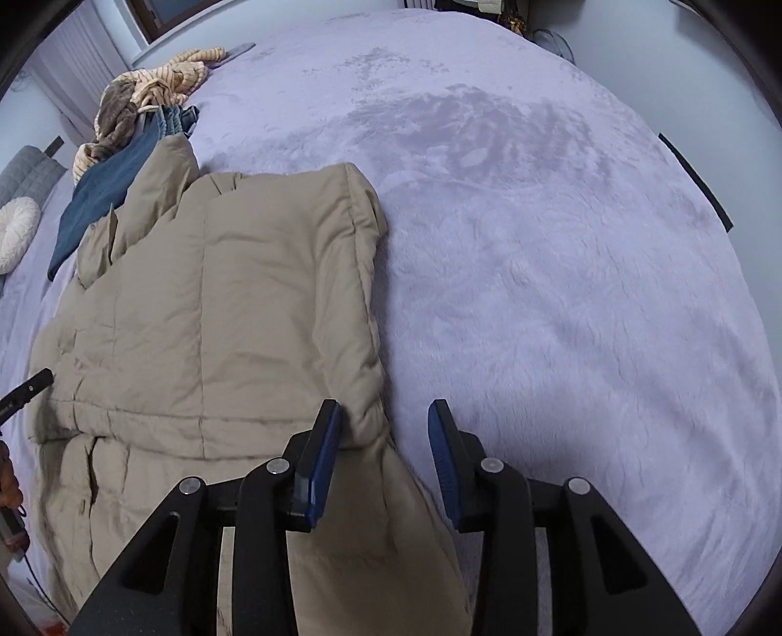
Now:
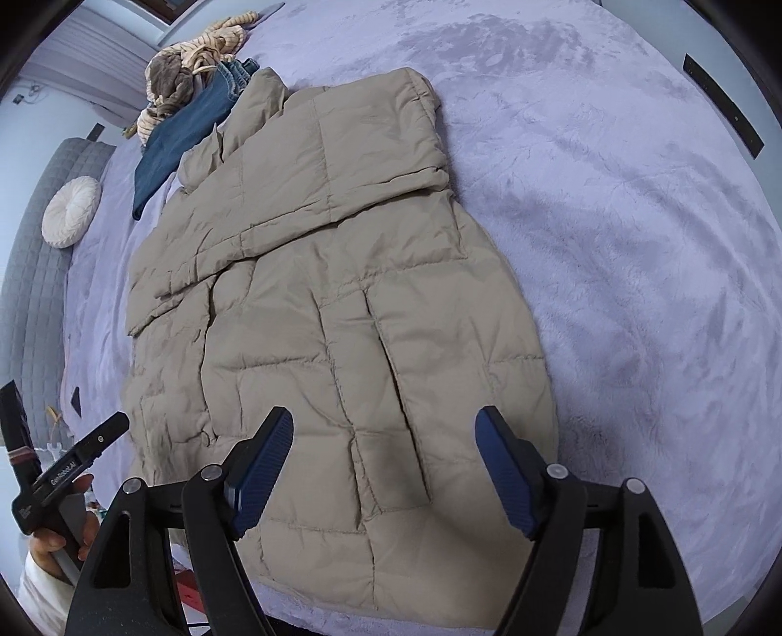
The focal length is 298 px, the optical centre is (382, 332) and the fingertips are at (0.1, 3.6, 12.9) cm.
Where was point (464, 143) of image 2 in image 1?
[414, 317]
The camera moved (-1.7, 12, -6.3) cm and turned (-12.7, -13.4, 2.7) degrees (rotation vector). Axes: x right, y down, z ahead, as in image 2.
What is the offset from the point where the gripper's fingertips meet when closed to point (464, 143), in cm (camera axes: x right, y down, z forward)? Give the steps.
Same point in image 1: (414, 317)
Lens distortion: too large to triangulate
Depth: about 21.3 cm
Right of the camera: about 7.0 cm
Down from the camera: about -16.3 cm
Offset = (right, down, depth) - fingertips = (7.0, -16.3, 21.3) - (0.1, 3.6, 12.9) = (6.9, -19.9, 8.4) cm
Between the fingers? no
